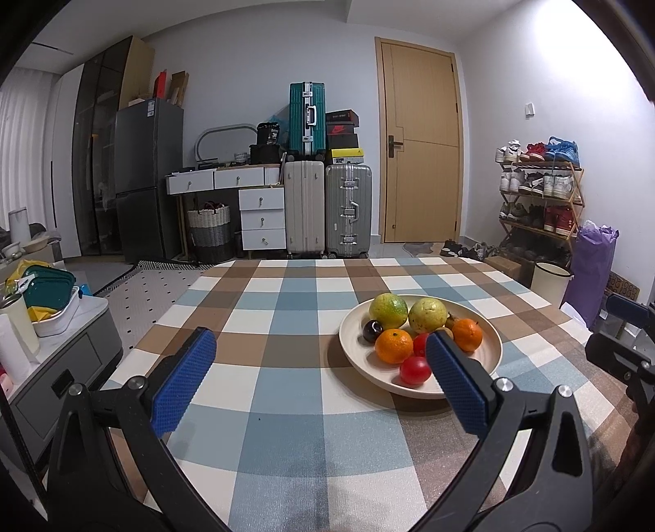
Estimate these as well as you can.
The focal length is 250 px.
Point x=107, y=245 from point x=339, y=269, distance in centimeters? No need to be exact. Spell it out.
Answer:
two hundred ninety-six centimetres
From where this photo was taken, how far away is point x=374, y=159 in centimeters? No need to be exact. Spell it out.
Answer:
two hundred forty centimetres
What's the distance to point x=470, y=78 from the camera position in centimeters? No need to be exact. Spell it out.
Answer:
one hundred ninety-eight centimetres
Which is further into the scene, point x=396, y=181 or point x=339, y=269?
Answer:
point x=396, y=181
What is the distance between the camera and point x=446, y=171 in centimeters? No need to be exact. Spell it out.
Answer:
two hundred forty-six centimetres
Find the depth of point x=107, y=245. Measure in centimeters. No need to be exact. Spell it out.
Answer:
two hundred fourteen centimetres
What depth does the camera see point x=274, y=240 at in centimeters? No need to be exact. Spell it out.
Answer:
two hundred seven centimetres
Find the real distance, not the image one, between point x=446, y=171 and point x=470, y=78. Measure in centimeters. No need to be exact. Spell it out.
Answer:
one hundred twenty-five centimetres
